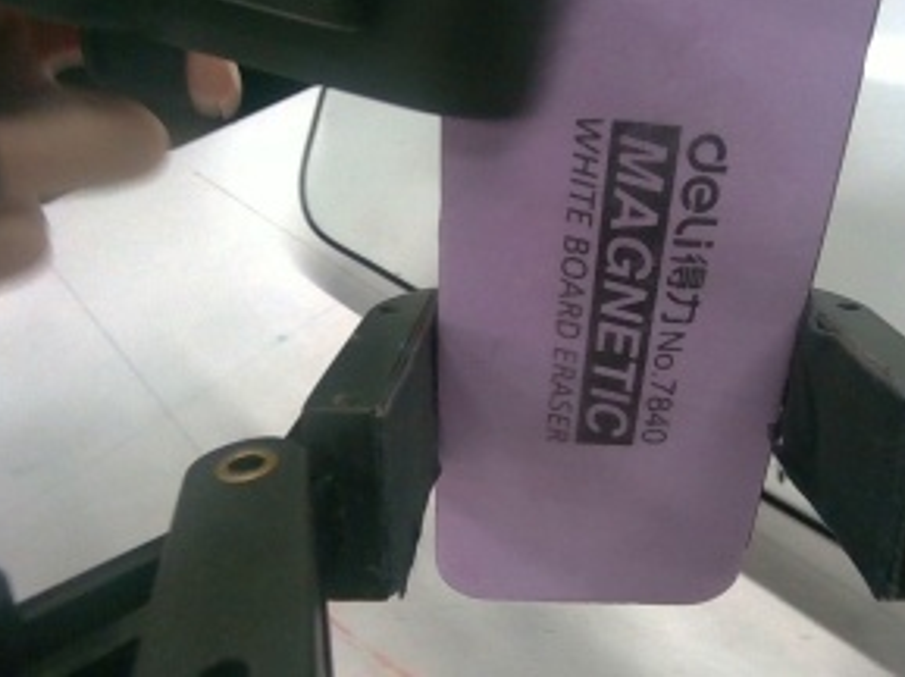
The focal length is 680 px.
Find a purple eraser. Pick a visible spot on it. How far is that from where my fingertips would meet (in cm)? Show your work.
Where the fingertips would meet: pixel (603, 352), depth ≈ 11.2 cm
Purple eraser: pixel (637, 202), depth ≈ 8.8 cm
Forward = object depth − fingertip depth = 8.8 − 11.2 = -2.4 cm
Right of the fingertips ≈ 0.2 cm
Down from the fingertips ≈ -2.1 cm
Distance = √(forward² + right² + down²) = √((-2.4)² + 0.2² + (-2.1)²) = 3.2 cm
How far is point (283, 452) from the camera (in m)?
0.07
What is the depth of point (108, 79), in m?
0.12
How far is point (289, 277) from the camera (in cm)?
31.7
